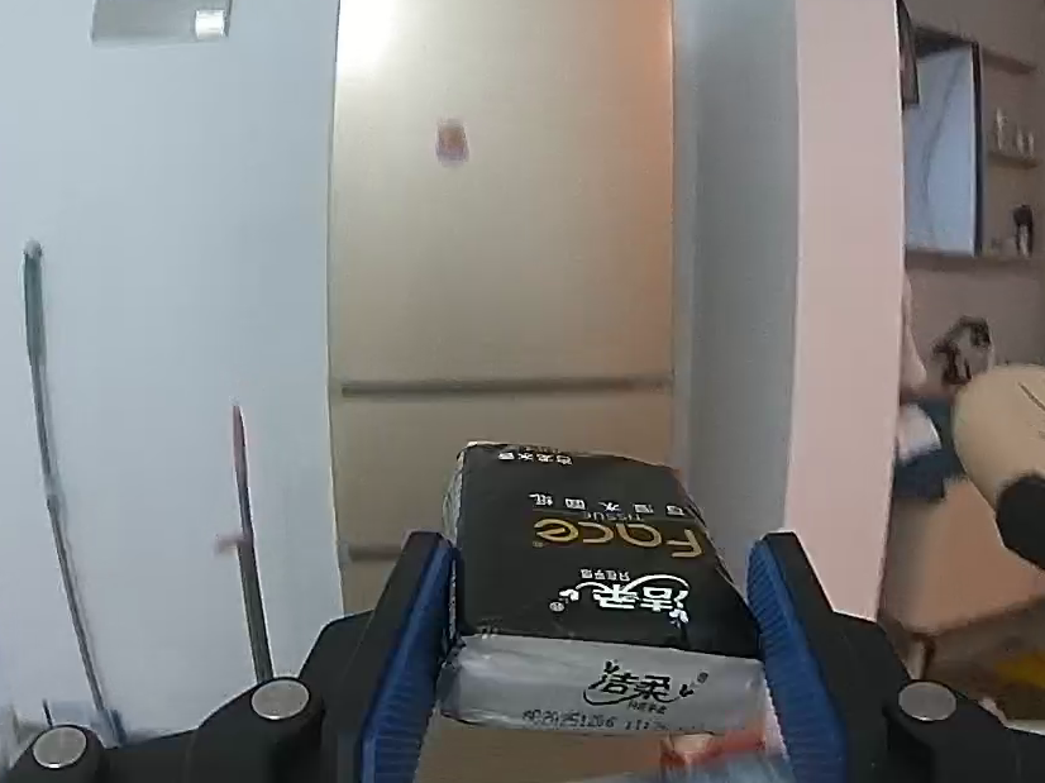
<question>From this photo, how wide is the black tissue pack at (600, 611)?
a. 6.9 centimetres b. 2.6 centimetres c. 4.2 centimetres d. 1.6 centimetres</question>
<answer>c. 4.2 centimetres</answer>
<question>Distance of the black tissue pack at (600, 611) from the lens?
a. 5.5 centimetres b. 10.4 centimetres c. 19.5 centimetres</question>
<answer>b. 10.4 centimetres</answer>
